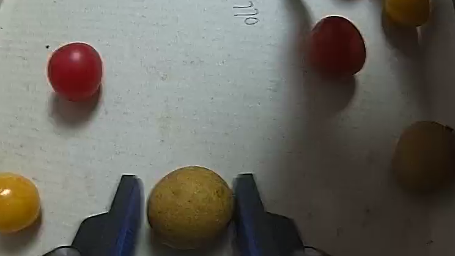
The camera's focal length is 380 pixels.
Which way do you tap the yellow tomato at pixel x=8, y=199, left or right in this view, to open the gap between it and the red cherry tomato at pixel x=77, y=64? left
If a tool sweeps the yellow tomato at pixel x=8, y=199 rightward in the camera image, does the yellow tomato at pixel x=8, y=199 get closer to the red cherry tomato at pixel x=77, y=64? yes
